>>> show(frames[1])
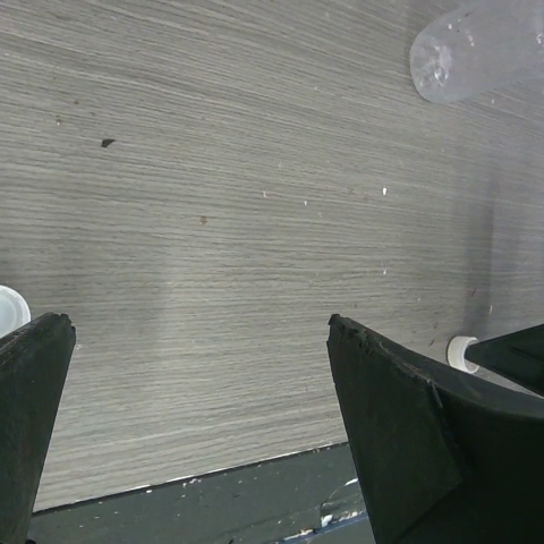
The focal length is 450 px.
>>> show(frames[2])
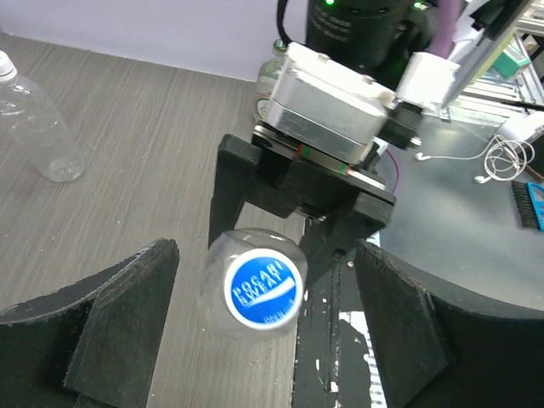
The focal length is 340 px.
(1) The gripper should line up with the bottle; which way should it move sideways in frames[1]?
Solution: right
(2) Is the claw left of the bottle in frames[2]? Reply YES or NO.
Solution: NO
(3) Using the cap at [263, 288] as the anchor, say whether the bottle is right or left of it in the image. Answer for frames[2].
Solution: left
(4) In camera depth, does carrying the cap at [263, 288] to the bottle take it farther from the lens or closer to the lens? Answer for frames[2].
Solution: farther
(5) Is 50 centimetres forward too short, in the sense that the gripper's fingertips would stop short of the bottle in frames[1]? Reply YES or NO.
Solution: NO
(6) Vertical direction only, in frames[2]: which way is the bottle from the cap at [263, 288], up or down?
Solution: up
